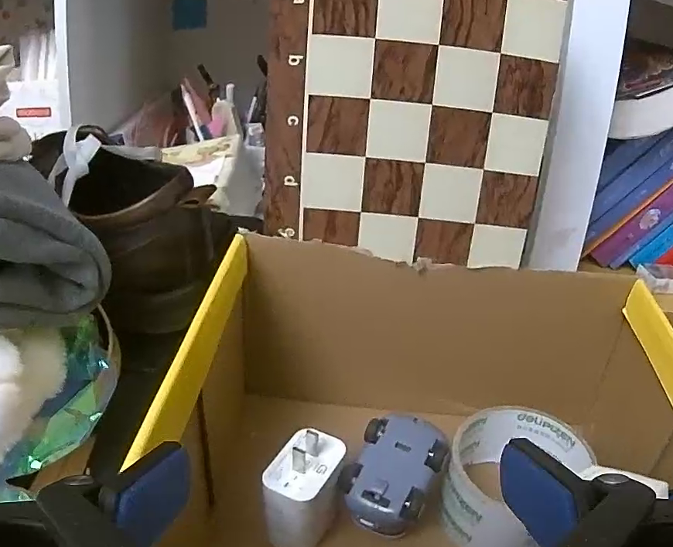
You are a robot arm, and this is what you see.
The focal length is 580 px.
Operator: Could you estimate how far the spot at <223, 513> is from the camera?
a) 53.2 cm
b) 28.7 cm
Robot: b)
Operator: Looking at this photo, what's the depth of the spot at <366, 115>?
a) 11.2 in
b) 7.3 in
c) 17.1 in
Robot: a)
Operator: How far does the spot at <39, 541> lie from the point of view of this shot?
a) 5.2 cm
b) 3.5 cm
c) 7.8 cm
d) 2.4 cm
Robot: c)
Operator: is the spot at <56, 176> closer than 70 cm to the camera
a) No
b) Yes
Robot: b)
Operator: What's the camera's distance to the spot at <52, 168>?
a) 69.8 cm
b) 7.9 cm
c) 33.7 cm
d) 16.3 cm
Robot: c)
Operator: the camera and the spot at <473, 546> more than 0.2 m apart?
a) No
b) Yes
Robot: b)
